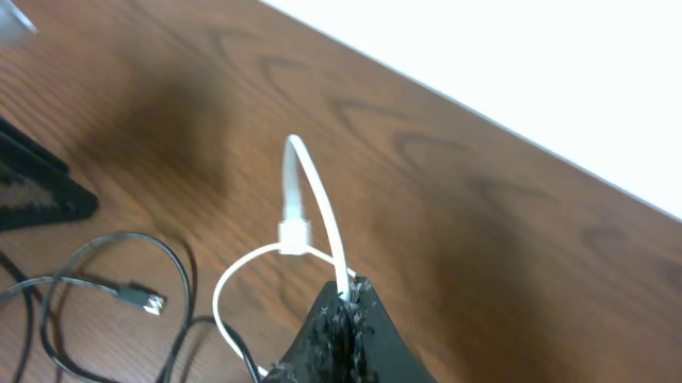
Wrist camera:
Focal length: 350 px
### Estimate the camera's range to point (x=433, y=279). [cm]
34.4 cm.

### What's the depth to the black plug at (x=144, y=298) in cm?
30.1 cm.

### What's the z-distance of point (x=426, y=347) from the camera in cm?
31.3 cm.

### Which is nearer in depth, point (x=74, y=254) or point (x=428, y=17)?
Point (x=74, y=254).

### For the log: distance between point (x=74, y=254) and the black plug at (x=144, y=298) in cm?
8.0 cm.

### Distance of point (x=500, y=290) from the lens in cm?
34.6 cm.

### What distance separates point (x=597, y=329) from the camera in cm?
34.0 cm.

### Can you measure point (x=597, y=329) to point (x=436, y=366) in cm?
17.4 cm.

